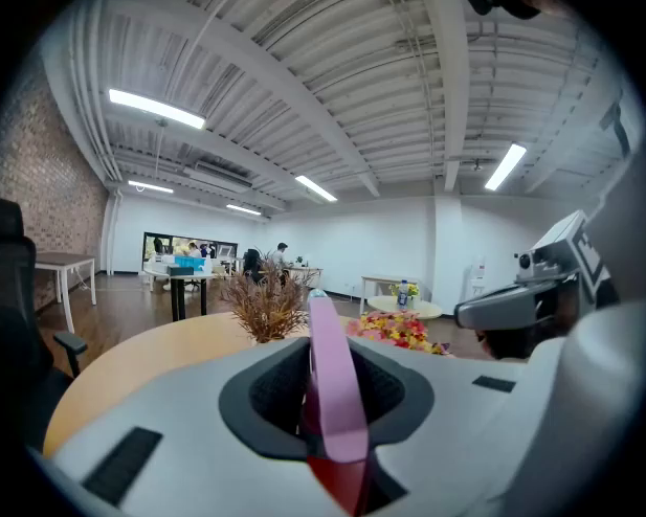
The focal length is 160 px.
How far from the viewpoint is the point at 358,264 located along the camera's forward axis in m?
4.155

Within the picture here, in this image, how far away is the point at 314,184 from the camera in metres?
3.009

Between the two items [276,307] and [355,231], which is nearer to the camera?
[276,307]

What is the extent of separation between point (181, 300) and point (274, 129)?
301.3 cm

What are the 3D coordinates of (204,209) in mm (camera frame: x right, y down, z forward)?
(-3983, -1642, 4480)

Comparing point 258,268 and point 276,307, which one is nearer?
point 276,307

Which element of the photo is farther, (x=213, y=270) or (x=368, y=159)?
(x=368, y=159)

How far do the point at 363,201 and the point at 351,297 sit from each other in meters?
2.695

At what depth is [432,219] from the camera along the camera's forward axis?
3355 mm

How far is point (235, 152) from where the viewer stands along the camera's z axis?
2.568 m

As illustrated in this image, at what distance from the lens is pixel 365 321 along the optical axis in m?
0.313

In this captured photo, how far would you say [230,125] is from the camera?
2.003m

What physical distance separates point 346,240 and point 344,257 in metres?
0.502

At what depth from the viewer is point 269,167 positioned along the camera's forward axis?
3279 millimetres

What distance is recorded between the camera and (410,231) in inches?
141.56

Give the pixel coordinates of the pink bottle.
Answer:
(333,381)

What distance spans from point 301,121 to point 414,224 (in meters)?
3.312

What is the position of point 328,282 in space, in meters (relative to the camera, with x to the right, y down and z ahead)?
(0.150, 0.681, 4.509)
